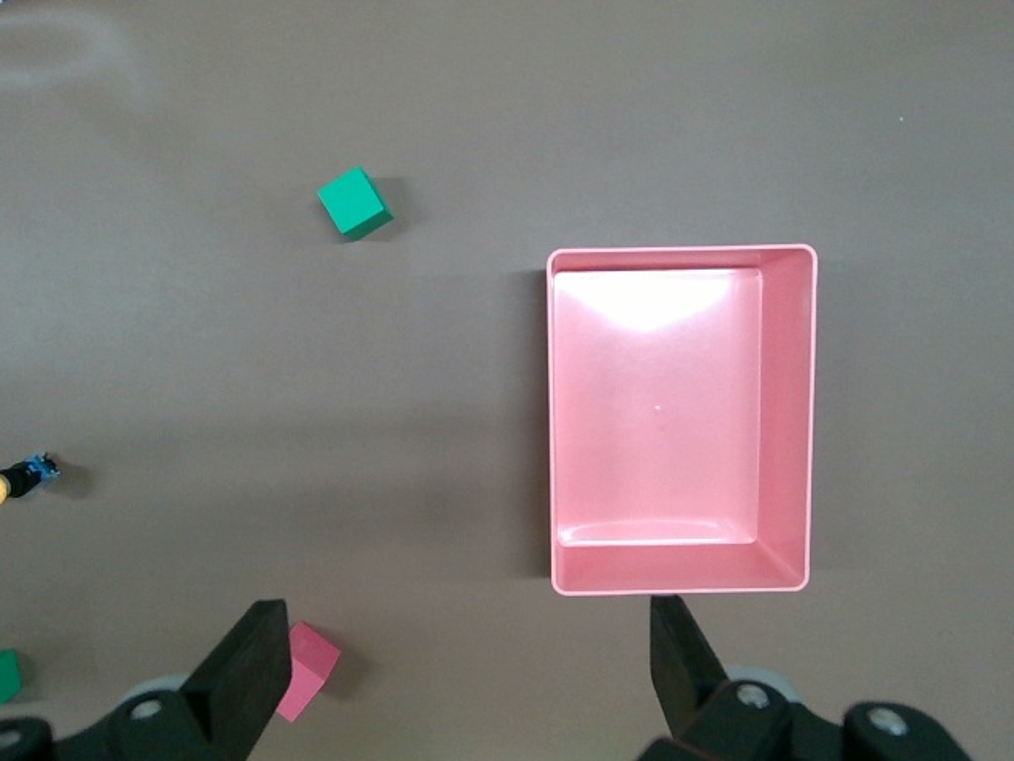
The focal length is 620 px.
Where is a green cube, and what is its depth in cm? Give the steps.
Location: (350, 198)
Endpoints: (337, 178), (371, 231)
Span in the image = √((371 − 337)² + (231 − 178)²) = 63 px
Real span ≈ 6.0 cm
Depth = focal length × real span / span in the image = 620 × 6.0 / 63 = 59.0 cm
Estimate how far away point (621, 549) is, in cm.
66.4
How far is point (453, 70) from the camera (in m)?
0.63
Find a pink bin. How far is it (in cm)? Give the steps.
Location: (682, 347)
Endpoints: (551, 421), (812, 417)
Span in the image = √((812 − 551)² + (421 − 417)²) = 261 px
Real span ≈ 25.5 cm
Depth = focal length × real span / span in the image = 620 × 25.5 / 261 = 60.6 cm
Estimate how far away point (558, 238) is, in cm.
64.2
